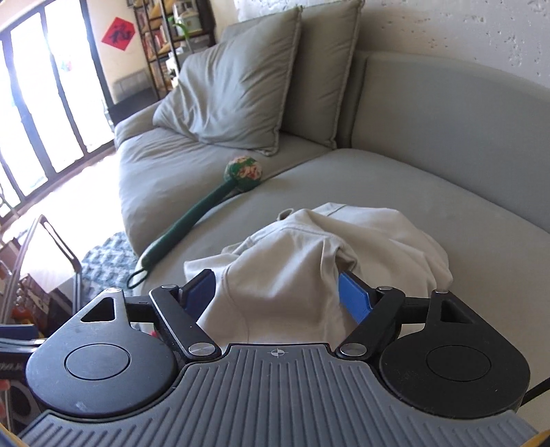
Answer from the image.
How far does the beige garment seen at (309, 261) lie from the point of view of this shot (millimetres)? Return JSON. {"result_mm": 176}
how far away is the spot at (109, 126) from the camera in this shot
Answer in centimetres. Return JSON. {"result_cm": 241.0}
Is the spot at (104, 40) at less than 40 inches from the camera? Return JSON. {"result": false}
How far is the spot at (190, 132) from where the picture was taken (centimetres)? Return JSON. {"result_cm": 89.0}
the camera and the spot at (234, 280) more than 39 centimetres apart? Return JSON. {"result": false}
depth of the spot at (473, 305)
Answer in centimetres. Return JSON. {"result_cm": 23.3}
